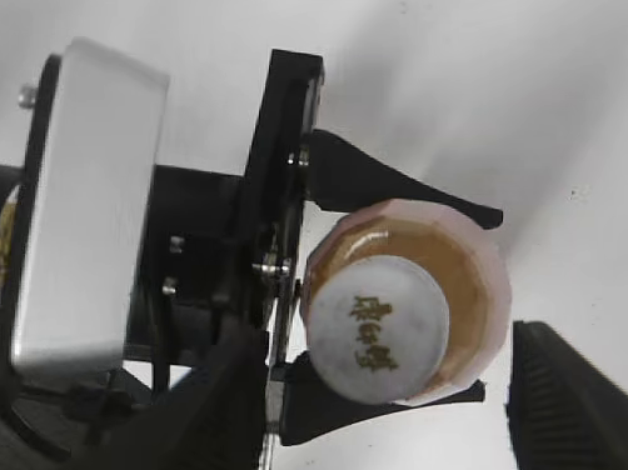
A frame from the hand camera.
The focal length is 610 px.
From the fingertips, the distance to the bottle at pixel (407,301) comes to 0.6 inches.
